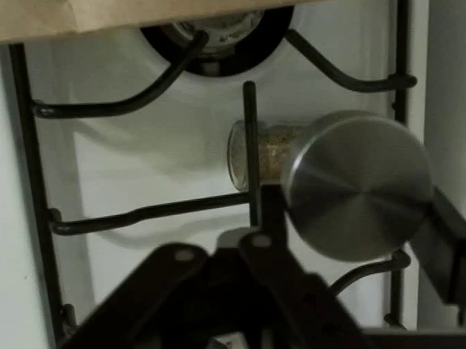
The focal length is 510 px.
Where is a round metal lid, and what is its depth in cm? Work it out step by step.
Position in the image: (355, 176)
Edge pixels: (340, 112), (376, 257)
Size in pixels = √((376 − 340)² + (257 − 112)²) = 149 px
Physical size ≈ 4.6 cm
Depth = focal length × physical size ÷ size in pixels = 510 × 4.6 ÷ 149 = 15.7 cm
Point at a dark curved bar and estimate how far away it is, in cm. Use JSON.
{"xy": [48, 111], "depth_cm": 23.6}
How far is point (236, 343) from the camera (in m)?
0.33
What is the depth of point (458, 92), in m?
0.36
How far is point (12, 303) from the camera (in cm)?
27.1
